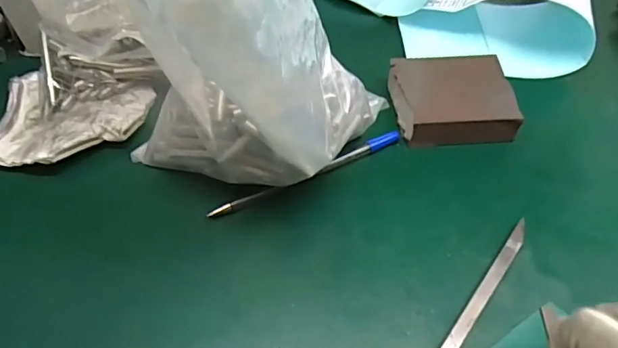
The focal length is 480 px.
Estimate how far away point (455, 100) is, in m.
0.338
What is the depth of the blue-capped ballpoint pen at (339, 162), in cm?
32.6
